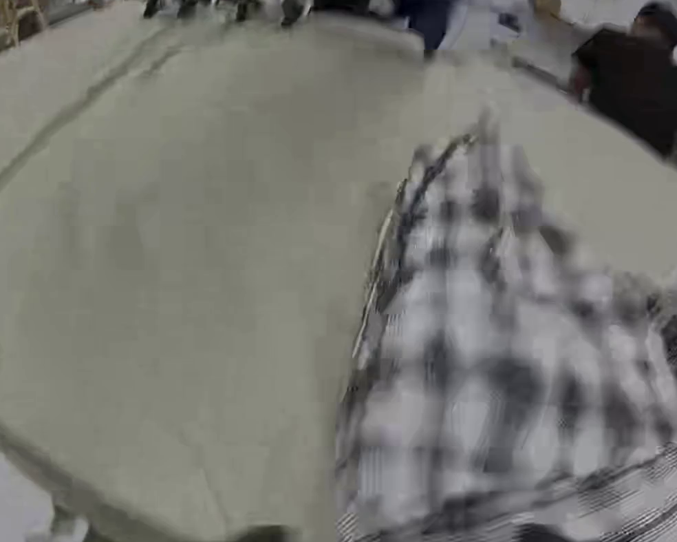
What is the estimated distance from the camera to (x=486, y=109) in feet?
1.971

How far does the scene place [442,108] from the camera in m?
0.551

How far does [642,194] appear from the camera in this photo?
1.860ft

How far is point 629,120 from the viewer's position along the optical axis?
1.077 meters

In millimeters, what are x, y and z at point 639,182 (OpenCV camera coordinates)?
(575, -212, 611)

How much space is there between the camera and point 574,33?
2.959 meters

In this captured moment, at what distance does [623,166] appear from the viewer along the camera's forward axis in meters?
0.641

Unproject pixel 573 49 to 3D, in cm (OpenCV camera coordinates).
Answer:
(218.7, -240.4, 312.4)

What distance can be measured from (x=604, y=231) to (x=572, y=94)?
129.8cm

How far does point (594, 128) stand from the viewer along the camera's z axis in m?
0.773

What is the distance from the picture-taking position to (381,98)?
1.733ft

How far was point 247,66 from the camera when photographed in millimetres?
547

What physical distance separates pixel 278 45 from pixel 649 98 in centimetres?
125.3

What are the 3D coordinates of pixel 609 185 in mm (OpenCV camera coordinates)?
(431, -164, 532)
